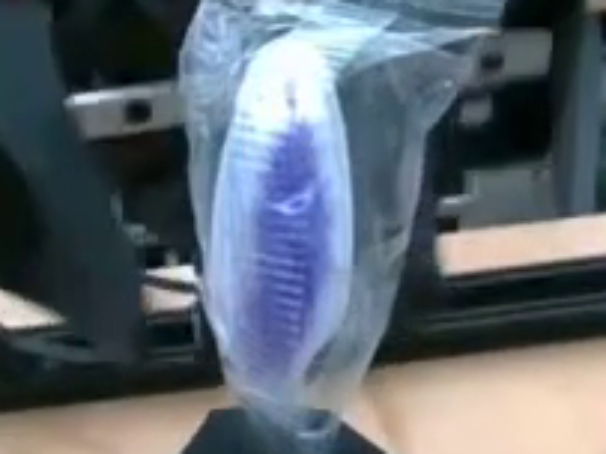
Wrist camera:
(1) From this vantage point, how far off is the wrapped brush at pixel 282,216?
Solution: 9.2 cm.
(2) Find the depth of the spot at pixel 586,377.
Solution: 55.7 cm.
(3) Could you estimate how far the spot at pixel 150,103 is from the camera?
Solution: 20.8 cm.
(4) What's the camera depth reading for the spot at pixel 541,276?
Solution: 63.7 cm.
